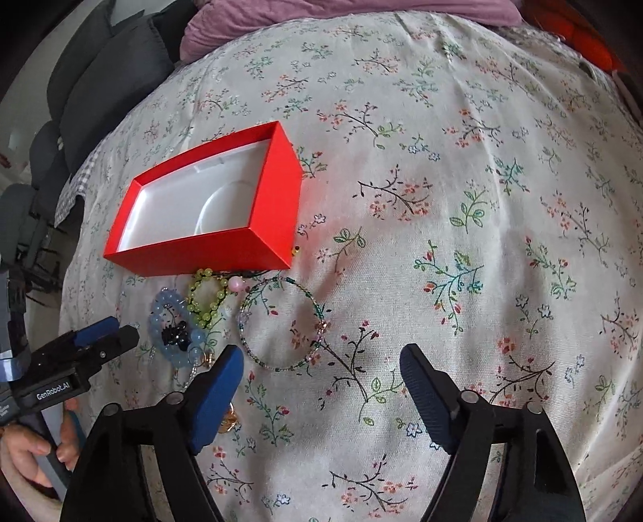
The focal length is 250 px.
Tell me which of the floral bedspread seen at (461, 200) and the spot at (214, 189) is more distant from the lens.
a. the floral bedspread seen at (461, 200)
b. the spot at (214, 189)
b
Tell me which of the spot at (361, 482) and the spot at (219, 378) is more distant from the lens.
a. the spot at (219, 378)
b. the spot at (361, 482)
b
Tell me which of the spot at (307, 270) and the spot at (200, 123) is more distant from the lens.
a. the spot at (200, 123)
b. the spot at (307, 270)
a
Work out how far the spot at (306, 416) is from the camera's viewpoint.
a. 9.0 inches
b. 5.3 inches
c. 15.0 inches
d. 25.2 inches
b
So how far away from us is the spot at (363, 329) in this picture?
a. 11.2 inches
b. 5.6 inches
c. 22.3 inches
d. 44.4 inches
b
